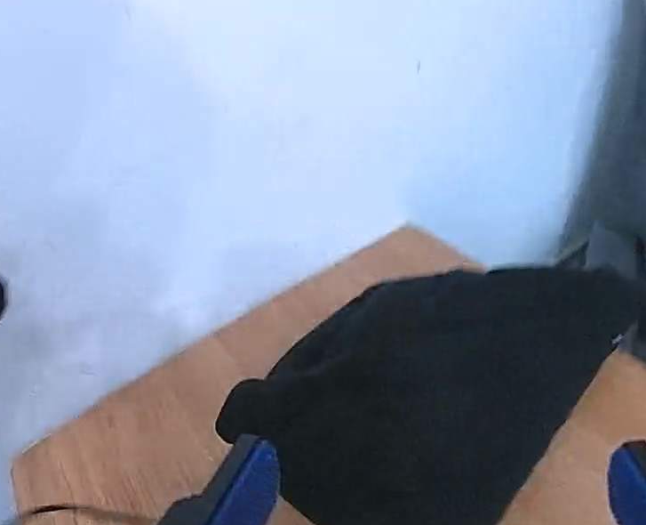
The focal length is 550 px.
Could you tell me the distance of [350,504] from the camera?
40.8 centimetres

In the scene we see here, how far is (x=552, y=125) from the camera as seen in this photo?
3.009 ft

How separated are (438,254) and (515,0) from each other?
0.42 metres

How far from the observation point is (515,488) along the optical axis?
0.41 meters

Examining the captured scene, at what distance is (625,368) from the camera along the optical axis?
0.54 metres

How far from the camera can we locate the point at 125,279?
0.64 metres

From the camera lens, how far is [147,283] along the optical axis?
0.66 metres

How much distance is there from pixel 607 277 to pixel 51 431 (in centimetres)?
73.7

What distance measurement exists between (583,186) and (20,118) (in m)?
1.03

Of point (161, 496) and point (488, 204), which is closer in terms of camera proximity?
point (161, 496)

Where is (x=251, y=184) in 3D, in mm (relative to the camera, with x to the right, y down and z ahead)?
(-90, -96, 677)

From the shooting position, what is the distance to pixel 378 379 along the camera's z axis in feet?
1.58

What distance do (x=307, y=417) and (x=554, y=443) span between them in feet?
0.82

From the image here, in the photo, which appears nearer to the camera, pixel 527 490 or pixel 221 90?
pixel 527 490

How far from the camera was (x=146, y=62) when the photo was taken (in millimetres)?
534

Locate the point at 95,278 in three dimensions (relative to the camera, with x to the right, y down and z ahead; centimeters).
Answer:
(-27.7, 1.5, 62.2)

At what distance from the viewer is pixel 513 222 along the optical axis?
0.99m

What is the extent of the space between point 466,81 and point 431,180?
0.16 meters

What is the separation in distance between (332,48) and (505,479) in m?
0.52

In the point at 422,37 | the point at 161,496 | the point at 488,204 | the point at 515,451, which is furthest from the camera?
the point at 488,204

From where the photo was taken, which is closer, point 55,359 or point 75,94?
point 75,94

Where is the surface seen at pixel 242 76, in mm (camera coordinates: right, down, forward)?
(-99, -211, 600)

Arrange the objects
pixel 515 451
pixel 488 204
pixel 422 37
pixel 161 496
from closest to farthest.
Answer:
pixel 515 451
pixel 161 496
pixel 422 37
pixel 488 204
